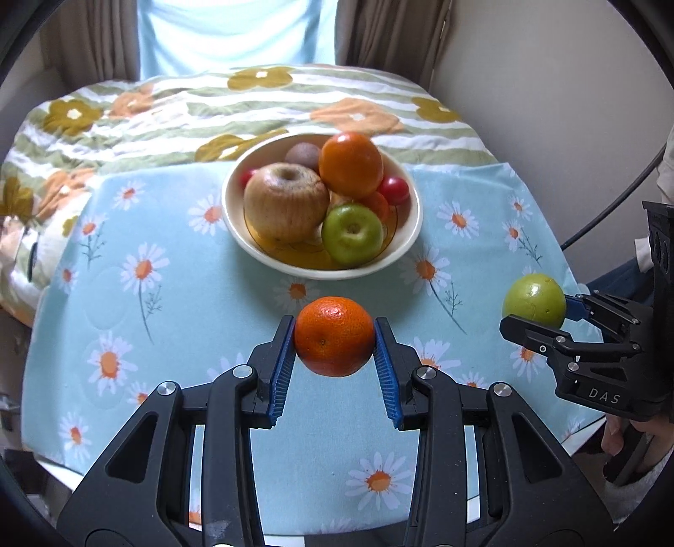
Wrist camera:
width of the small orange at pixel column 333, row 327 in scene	34 mm
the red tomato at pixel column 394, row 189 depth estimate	251 mm
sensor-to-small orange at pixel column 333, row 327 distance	100 mm
